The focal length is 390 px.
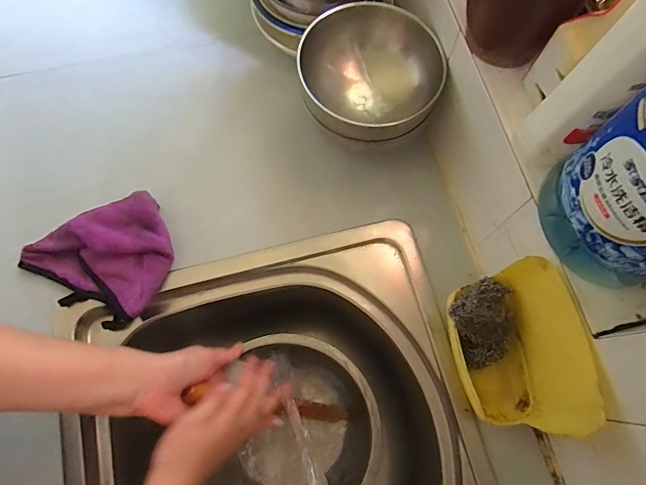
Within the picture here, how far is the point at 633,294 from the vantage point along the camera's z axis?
322mm

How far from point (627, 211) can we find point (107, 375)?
439 mm

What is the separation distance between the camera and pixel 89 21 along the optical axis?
644 millimetres

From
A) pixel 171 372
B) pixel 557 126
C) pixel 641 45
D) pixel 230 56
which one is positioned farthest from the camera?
pixel 230 56

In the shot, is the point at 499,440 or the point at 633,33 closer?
the point at 633,33

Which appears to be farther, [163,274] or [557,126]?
[163,274]

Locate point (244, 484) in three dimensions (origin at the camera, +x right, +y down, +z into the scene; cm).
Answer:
(-11.4, 35.3, 56.0)

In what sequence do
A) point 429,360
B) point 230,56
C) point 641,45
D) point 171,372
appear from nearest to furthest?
point 641,45
point 171,372
point 429,360
point 230,56

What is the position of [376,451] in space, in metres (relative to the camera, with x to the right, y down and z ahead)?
(0.069, 0.272, 0.493)

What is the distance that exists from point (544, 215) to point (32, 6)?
79.5 centimetres

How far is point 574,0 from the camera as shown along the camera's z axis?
1.055ft

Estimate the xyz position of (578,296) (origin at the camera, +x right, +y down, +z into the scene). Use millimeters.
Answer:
(220, 47, 325)

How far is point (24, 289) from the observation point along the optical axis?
1.639 feet

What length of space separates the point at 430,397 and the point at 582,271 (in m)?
0.226

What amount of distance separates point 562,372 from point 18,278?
61.5 cm

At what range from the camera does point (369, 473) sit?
1.586 feet

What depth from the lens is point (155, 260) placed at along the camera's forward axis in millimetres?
481

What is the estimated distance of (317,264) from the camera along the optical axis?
493mm

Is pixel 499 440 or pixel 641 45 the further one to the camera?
pixel 499 440

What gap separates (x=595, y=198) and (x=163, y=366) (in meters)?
0.410

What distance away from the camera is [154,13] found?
2.089ft

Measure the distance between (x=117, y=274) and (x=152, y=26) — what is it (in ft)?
1.313

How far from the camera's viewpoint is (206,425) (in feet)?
1.291
